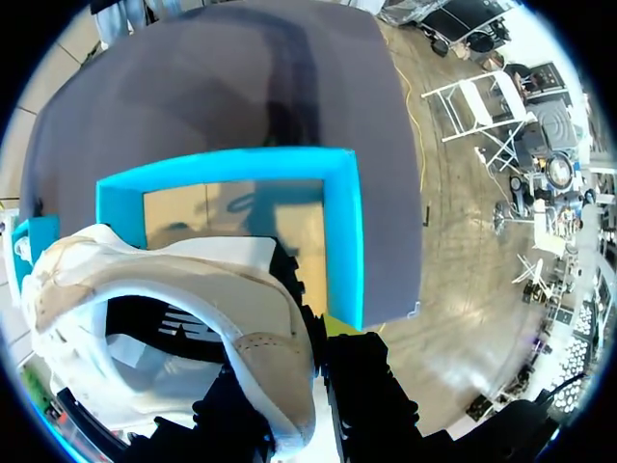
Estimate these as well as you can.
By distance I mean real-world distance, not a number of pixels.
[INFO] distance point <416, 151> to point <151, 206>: 1.59 metres
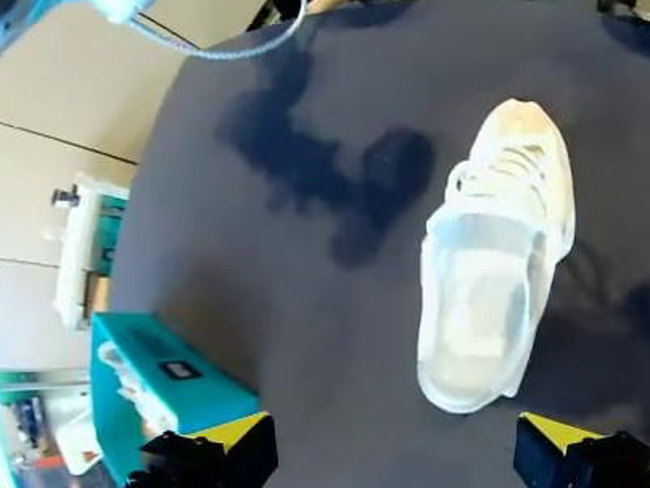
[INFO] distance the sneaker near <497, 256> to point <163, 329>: 0.59 metres
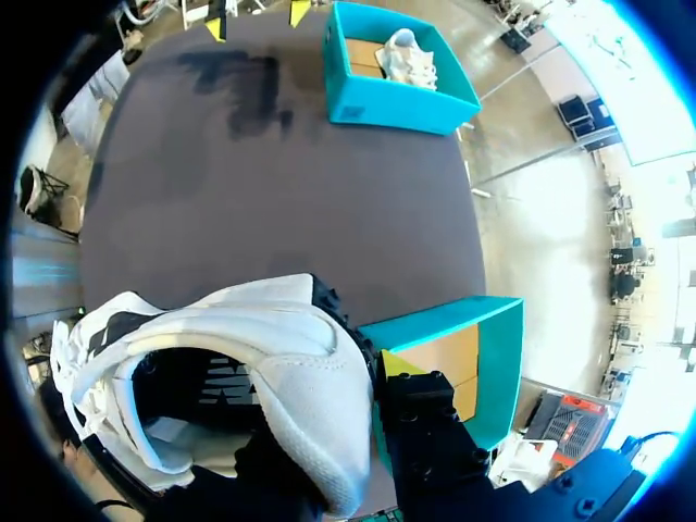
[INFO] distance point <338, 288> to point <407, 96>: 0.38 metres
